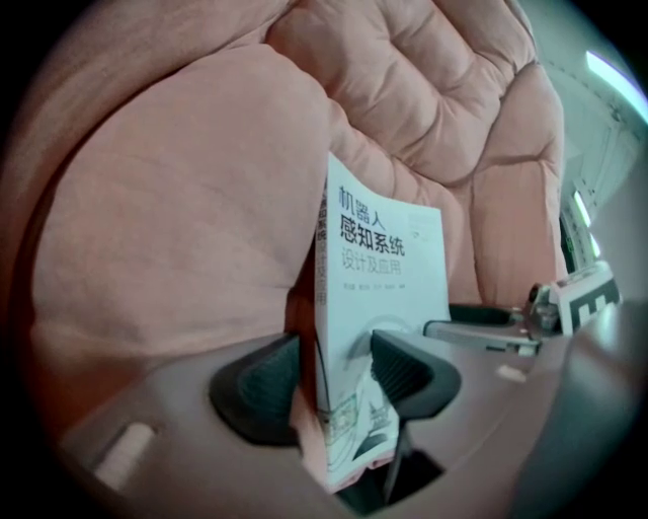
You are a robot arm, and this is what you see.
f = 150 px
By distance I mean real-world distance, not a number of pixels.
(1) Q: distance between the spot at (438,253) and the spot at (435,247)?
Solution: ~0.9 cm.
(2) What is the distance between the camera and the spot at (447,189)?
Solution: ~20.1 cm.
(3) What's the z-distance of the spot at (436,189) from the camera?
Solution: ~19.1 cm.
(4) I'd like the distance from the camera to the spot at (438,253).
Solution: ~17.3 cm.
